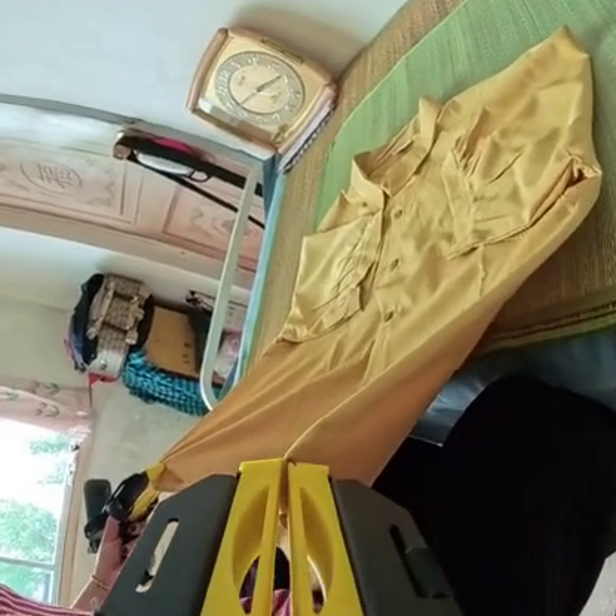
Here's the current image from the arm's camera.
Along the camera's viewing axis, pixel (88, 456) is 2.5 m out.
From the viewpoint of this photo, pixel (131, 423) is 2.7 m away.
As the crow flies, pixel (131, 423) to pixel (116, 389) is 0.3 m.
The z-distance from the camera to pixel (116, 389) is 2.8 m.
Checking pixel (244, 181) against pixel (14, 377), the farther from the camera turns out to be pixel (14, 377).
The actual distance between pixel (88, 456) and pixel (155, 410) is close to 0.6 m.
